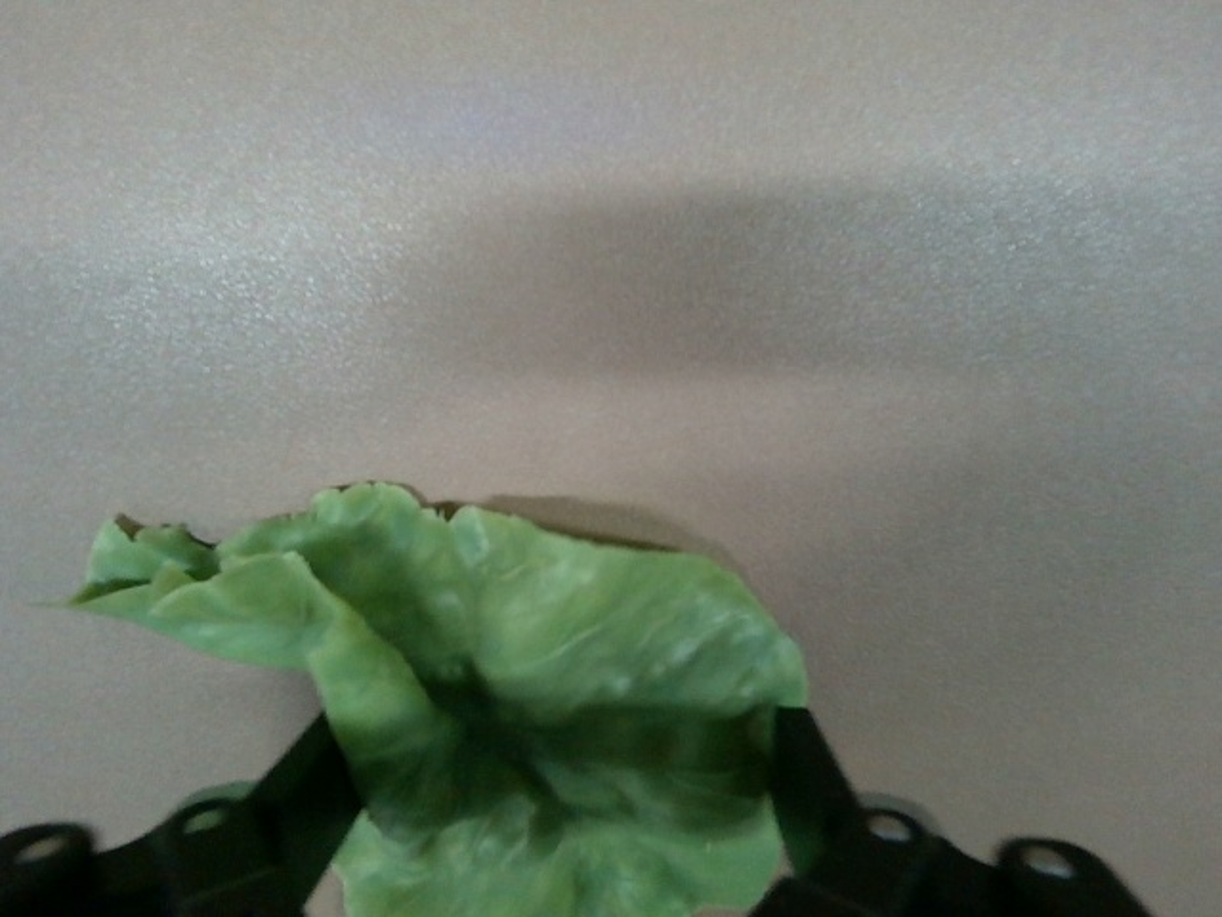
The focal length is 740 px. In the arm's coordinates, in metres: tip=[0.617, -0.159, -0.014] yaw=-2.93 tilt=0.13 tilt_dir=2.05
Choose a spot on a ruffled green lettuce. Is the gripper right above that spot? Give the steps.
Ruffled green lettuce: at (548, 702)
Spot straight below the gripper: (570, 746)
Offset right in the picture ≈ -0.003 m
Offset up in the picture ≈ 0.026 m
Picture right, in the arm's axes = (cos(yaw), sin(yaw)) = (cos(-2.93), sin(-2.93)) = (-0.978, -0.210)
Picture up, in the arm's axes = (-sin(yaw), cos(yaw)) = (0.210, -0.978)
Move = offset right × picture right + offset up × picture up = -0.003 × (-0.978, -0.210) + 0.026 × (0.210, -0.978) = (0.008, -0.025) m
Goal = tip + move = (0.617, -0.159) + (0.008, -0.025) = (0.625, -0.184) m
Length of the move = √(0.008² + (-0.025)²) = 0.026 m
Lined up (within 0.02 m)? 0.026 ≥ 0.02, so no
